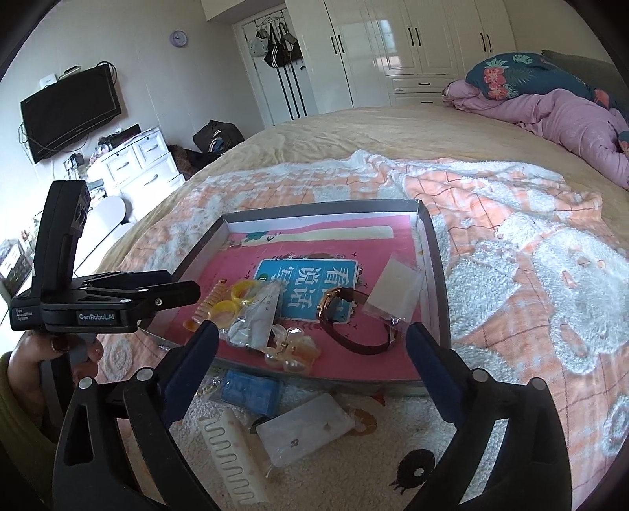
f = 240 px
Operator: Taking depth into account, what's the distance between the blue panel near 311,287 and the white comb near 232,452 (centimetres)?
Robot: 17.9 cm.
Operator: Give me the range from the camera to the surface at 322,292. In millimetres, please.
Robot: 248 mm.
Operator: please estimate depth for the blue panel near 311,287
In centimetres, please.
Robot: 25.5 cm.
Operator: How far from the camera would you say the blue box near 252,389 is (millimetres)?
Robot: 159 mm.
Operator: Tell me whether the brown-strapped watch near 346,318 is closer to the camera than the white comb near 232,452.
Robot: Nope.
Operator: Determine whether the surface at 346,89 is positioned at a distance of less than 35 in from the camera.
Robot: Nope.
